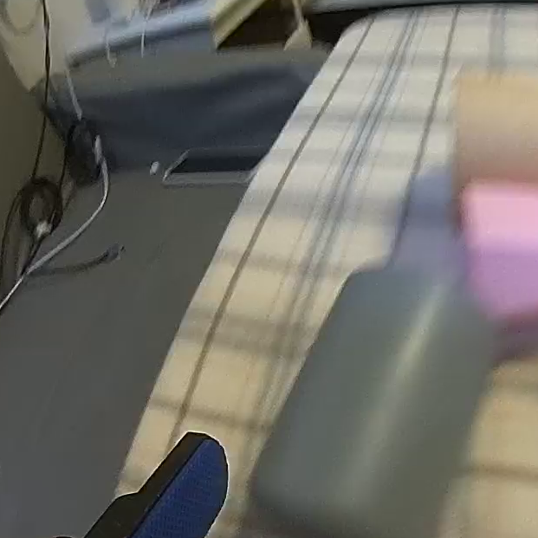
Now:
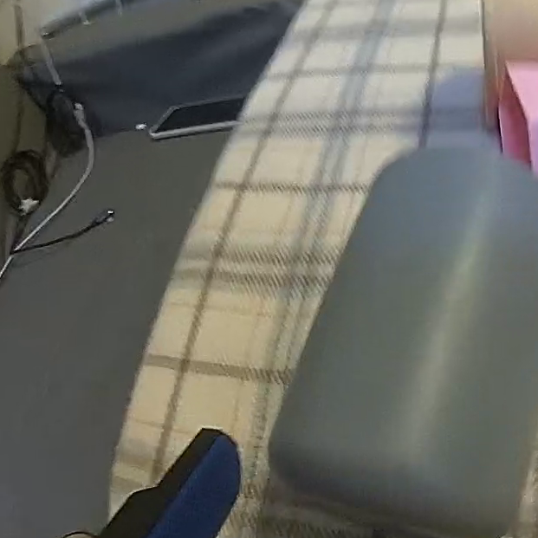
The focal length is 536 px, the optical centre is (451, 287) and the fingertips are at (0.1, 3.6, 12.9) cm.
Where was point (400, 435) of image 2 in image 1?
[348, 487]
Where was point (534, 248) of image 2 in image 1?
[462, 357]
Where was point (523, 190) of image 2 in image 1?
[457, 312]
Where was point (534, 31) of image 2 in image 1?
[496, 153]
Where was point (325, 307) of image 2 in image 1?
[301, 375]
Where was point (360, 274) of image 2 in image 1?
[325, 359]
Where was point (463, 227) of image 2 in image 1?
[406, 333]
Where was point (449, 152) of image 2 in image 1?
[403, 272]
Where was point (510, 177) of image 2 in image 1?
[448, 300]
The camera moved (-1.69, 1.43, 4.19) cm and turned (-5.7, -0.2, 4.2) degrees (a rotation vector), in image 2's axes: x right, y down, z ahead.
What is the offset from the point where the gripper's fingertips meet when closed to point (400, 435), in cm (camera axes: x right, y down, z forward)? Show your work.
Match in image 1: (348, 487)
Lens distortion: too large to triangulate
Depth ≈ 11.3 cm
Right of the camera = (x - centre x) * depth / focal length = (400 - 451) * 11.3 / 536 = -1.1 cm
Down from the camera = (y - centre y) * depth / focal length = (435 - 287) * 11.3 / 536 = 3.1 cm
From the fingertips = (right, down, depth) - fingertips = (-1.1, 3.1, 11.3) - (0.1, 3.6, 12.9) = (-1.2, -0.5, -1.6) cm
Between the fingers? yes
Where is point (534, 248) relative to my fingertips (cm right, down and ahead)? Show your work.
Match in image 1: (462, 357)
Lens distortion: small
Corrected for the turn = (462, 357) rotated by (5.7, 0.2, -4.2) degrees = (467, 302)
Shift in x = 467 - 534 = -67 px
Pixels from centre = 467 - 451 = 16 px
Depth = (focal length * move right - pixels from centre * move ahead) / shift = (536 * (-1.69) - 16 * 4.19) / (-67) = (-905.84 - 67.04) / (-67) = -972.88 / (-67) = 14.5 cm
Right of the camera = (x - centre x) * depth / focal length = (534 - 451) * 14.5 / 536 = 2.2 cm
Down from the camera = (y - centre y) * depth / focal length = (248 - 287) * 14.5 / 536 = -1.1 cm
From the fingertips = (right, down, depth) - fingertips = (2.2, -1.1, 14.5) - (0.1, 3.6, 12.9) = (2.1, -4.7, 1.6) cm
Between the fingers? no
